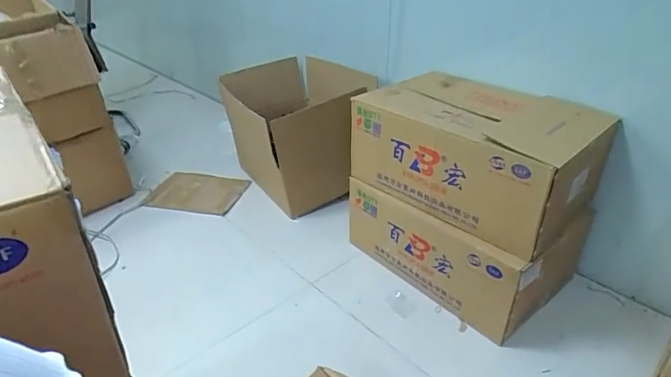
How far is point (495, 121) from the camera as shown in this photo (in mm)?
1259

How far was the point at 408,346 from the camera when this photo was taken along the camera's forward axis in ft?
4.474

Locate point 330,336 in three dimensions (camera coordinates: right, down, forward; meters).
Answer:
(-0.015, 0.486, 1.447)

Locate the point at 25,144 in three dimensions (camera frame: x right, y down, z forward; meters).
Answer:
(-0.312, -0.045, 0.455)

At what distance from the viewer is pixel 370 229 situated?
5.127 ft

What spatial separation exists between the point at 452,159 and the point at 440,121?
0.495ft

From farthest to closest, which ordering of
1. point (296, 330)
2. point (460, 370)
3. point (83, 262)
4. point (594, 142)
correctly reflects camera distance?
point (296, 330) → point (460, 370) → point (594, 142) → point (83, 262)

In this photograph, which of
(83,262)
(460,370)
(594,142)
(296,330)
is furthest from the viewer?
(296,330)

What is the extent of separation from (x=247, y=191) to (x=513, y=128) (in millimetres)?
1250

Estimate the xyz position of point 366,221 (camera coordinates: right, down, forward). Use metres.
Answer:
(0.111, 0.119, 1.566)

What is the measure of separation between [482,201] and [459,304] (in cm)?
34.3

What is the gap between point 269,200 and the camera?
79.89 inches

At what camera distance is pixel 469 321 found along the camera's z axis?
1315mm

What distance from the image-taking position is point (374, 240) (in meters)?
1.559

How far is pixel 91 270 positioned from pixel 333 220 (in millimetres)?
1319

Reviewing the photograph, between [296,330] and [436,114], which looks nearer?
[436,114]

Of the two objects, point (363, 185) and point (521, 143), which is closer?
point (521, 143)

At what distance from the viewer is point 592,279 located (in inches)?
56.13

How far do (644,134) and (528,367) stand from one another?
2.408 ft

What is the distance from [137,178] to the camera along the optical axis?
7.526 ft

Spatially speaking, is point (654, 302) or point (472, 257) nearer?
point (472, 257)

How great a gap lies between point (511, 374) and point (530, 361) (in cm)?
6.5

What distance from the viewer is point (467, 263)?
124.3cm
